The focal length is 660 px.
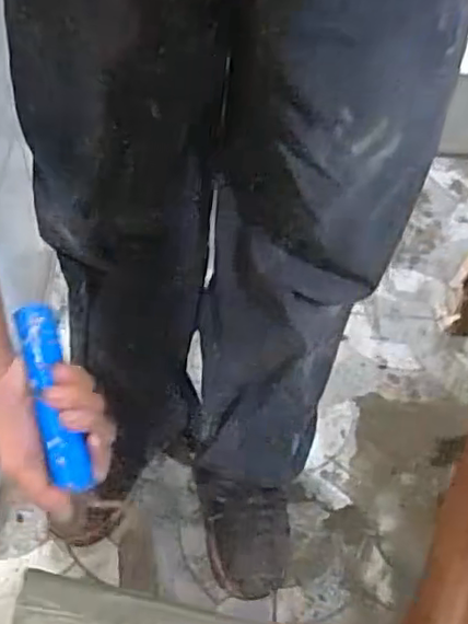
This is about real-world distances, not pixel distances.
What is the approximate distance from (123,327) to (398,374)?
51.4 cm

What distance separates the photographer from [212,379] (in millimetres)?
816

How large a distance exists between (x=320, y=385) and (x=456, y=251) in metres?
0.559

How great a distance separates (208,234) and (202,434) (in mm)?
238

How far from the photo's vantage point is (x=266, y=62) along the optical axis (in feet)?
1.752

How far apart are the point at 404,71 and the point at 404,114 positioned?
0.101 ft

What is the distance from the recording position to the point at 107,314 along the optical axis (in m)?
0.774

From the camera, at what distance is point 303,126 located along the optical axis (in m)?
0.561

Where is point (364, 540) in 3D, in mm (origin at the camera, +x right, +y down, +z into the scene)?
(187, 326, 918)

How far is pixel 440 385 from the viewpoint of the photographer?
1.106 metres

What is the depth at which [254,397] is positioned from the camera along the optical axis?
0.802 m

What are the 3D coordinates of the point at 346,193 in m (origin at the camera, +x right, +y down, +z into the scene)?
(0.089, -0.089, 0.598)

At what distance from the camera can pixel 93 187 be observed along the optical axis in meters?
0.617

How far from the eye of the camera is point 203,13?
1.714 ft

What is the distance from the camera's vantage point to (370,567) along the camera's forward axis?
0.891 meters

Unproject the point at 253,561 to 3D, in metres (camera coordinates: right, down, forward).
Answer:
(0.027, 0.325, 0.824)

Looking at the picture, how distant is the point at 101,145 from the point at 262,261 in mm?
196

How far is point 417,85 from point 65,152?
28.1cm
